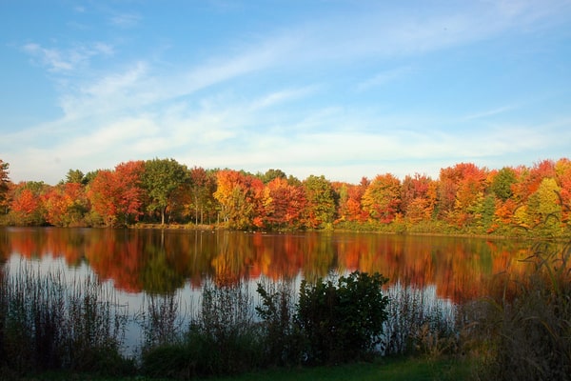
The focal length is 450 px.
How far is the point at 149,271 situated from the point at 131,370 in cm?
1697

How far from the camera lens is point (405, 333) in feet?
37.3

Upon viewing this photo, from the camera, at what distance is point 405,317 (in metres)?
11.5

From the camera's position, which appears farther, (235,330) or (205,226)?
(205,226)

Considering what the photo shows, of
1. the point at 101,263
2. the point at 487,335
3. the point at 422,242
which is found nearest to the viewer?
the point at 487,335

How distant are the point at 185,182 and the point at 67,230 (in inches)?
824

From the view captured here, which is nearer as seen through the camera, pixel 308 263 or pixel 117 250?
pixel 308 263

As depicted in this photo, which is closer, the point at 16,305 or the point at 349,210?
the point at 16,305

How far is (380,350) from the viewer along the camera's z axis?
11.0 metres

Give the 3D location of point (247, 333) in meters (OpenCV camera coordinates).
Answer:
(-0.80, 3.06, 9.52)

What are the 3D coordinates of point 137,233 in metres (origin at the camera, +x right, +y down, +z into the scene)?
(-18.36, 5.37, 55.34)

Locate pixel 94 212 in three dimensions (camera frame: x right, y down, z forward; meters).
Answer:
(-29.24, 3.43, 68.38)

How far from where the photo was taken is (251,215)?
7012 cm

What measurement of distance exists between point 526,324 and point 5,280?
11.3 metres

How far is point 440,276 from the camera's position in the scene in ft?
80.8

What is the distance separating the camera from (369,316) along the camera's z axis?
9.96m

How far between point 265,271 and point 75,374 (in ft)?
55.6

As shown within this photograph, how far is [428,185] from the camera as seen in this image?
7369cm

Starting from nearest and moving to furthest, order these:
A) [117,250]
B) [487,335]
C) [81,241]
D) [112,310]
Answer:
[487,335] → [112,310] → [117,250] → [81,241]

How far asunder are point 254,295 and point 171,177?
187 feet

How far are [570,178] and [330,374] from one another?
2199 inches

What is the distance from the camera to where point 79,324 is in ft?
31.3

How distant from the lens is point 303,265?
27.3 metres
